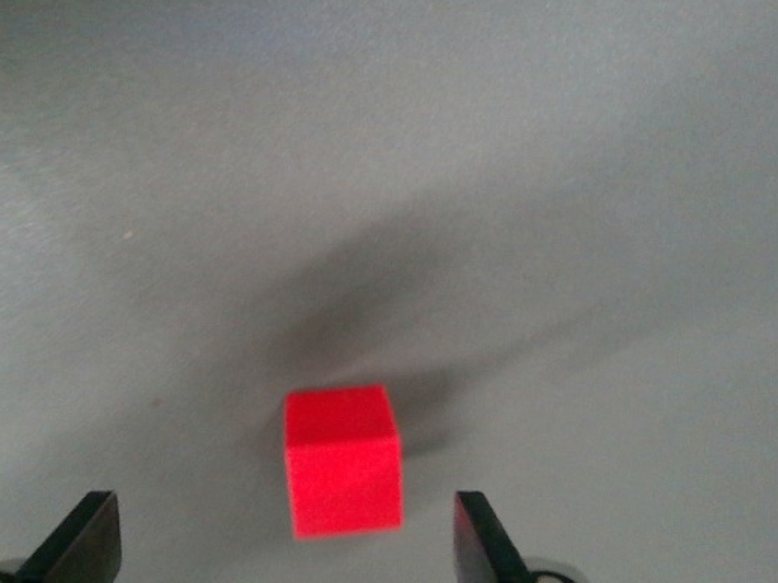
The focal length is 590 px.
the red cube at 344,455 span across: 3.3 cm.
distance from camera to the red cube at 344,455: 17.0 cm.
